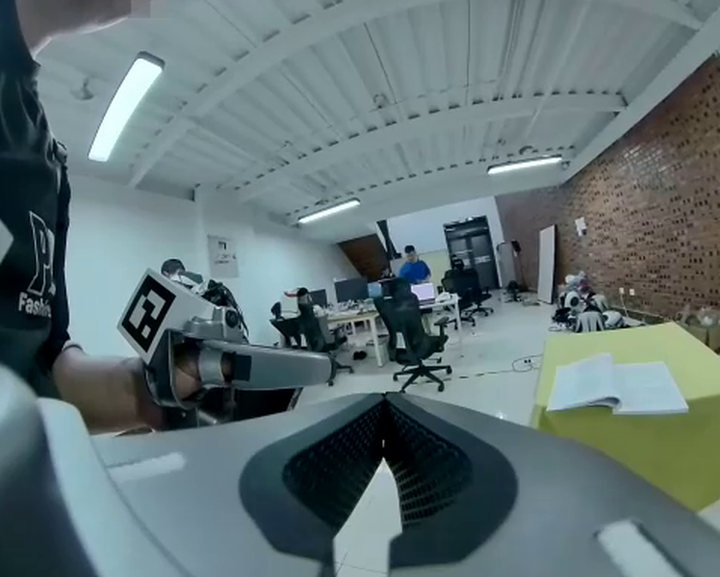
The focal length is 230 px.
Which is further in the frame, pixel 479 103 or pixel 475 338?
pixel 475 338

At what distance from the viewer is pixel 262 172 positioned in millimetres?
2935

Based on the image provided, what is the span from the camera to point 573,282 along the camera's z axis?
317.7cm

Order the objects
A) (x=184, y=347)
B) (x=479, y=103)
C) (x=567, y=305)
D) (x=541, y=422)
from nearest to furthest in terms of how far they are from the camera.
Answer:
(x=184, y=347) → (x=541, y=422) → (x=479, y=103) → (x=567, y=305)

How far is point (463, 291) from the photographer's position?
14.315 feet

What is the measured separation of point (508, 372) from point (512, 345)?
792mm

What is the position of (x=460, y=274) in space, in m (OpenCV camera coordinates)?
(2.099, -0.285, 4.490)

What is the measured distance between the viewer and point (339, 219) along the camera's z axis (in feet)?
15.774

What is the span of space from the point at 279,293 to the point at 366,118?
3100 mm

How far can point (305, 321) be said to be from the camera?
2.764 meters

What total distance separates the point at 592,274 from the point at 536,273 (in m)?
2.362

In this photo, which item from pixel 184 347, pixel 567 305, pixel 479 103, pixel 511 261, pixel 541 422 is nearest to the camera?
pixel 184 347

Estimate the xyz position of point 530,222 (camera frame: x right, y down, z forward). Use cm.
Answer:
(443.0, -174.8, 484.8)

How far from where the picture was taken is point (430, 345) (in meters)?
2.029

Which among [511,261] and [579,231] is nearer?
[579,231]

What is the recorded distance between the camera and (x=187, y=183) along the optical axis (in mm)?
2666

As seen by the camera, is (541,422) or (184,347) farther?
(541,422)

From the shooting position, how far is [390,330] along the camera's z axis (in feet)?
7.179

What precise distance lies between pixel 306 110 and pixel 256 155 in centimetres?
94.4

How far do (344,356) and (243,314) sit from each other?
1.714 m

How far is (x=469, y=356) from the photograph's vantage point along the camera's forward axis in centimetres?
263.6

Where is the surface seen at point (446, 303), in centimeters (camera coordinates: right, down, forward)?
(108.3, 19.3, 272.2)

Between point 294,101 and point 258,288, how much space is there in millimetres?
2709
